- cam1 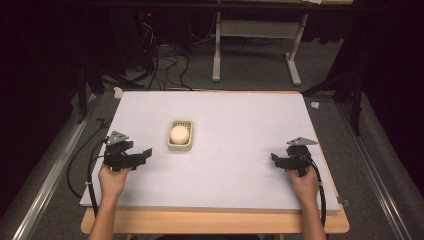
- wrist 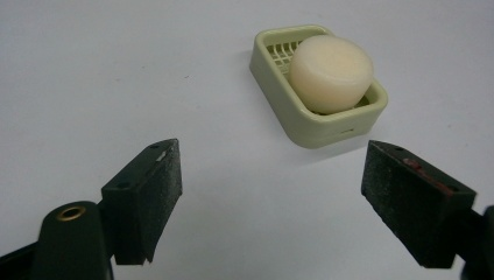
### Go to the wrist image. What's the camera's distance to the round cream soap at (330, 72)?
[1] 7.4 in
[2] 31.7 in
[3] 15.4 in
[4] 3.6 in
1

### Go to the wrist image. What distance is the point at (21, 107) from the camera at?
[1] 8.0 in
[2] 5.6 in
1

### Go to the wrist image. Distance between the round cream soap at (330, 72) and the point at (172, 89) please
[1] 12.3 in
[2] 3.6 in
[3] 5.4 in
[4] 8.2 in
3

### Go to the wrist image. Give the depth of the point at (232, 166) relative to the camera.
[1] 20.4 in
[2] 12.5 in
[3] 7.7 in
3

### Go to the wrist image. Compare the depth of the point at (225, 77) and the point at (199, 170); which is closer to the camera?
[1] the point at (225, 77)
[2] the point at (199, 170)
2

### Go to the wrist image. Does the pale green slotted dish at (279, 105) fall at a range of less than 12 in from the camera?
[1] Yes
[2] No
1

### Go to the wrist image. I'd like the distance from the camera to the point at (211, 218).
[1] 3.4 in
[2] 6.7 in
2

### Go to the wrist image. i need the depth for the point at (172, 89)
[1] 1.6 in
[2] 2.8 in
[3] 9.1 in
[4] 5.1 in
3

